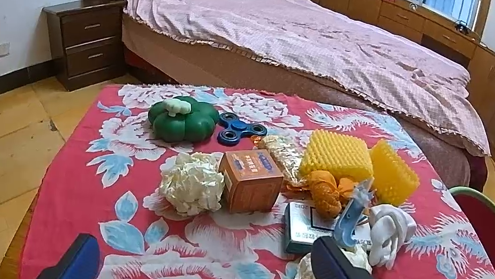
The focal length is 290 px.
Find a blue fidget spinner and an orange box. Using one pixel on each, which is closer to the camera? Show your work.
Blue fidget spinner: at (235, 130), depth: about 39.0 cm
Orange box: at (253, 176), depth: about 26.2 cm
Comparison: 26.2 < 39.0
Closer: orange box
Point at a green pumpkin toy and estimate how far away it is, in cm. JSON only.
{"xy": [180, 119], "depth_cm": 36.3}
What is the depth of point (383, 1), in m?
2.35
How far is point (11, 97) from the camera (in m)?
1.54
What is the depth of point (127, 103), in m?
0.44
